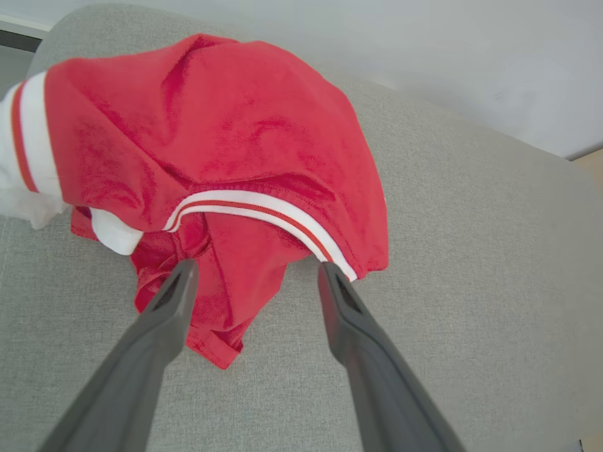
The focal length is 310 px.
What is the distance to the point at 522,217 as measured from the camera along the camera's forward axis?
1.346 feet

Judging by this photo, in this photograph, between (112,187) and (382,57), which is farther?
(382,57)

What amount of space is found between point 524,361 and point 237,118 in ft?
1.199

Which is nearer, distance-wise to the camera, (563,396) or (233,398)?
(233,398)

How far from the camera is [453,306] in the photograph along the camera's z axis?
1.009ft

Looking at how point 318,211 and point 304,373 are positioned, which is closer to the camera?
point 318,211

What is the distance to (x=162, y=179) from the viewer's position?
0.129 m

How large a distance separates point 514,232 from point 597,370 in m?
0.188

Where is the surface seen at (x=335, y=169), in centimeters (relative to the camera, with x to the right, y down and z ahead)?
(1.8, -3.0, 17.3)

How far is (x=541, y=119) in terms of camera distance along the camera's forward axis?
69.7 centimetres

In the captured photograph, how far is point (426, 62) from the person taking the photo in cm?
59.0

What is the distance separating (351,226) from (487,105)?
2.117 feet

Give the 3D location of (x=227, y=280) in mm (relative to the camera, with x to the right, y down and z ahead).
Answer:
(-42, 30, 167)

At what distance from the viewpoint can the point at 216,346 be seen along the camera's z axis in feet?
0.639

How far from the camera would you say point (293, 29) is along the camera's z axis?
1.752 feet

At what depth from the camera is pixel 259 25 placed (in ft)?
1.726

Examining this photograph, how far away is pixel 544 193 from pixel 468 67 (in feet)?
0.904

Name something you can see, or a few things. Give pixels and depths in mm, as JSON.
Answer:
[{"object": "clothing", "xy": [212, 137], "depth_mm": 142}]
